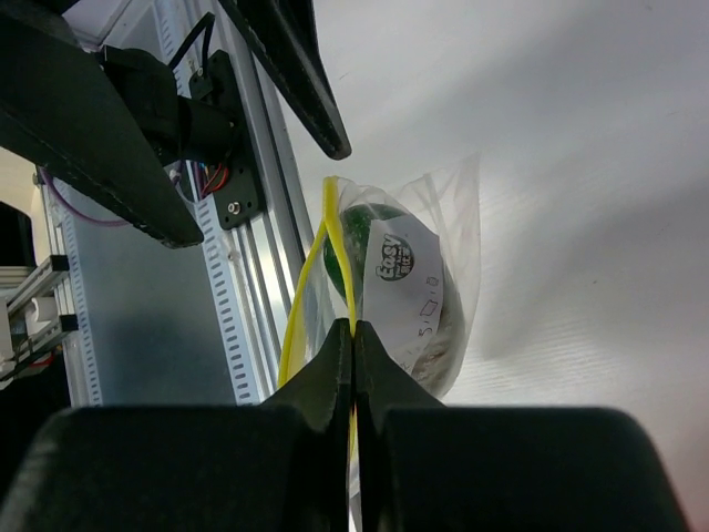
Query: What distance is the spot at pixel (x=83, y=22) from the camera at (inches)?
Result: roughly 25.0 in
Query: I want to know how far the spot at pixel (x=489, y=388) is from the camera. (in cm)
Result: roughly 32.3 cm
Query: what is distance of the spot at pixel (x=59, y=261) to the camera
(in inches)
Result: roughly 29.4 in
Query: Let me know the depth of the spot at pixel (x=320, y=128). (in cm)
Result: roughly 10.8 cm
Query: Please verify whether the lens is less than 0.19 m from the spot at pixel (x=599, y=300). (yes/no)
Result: no
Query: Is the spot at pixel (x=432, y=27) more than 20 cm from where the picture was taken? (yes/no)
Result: yes
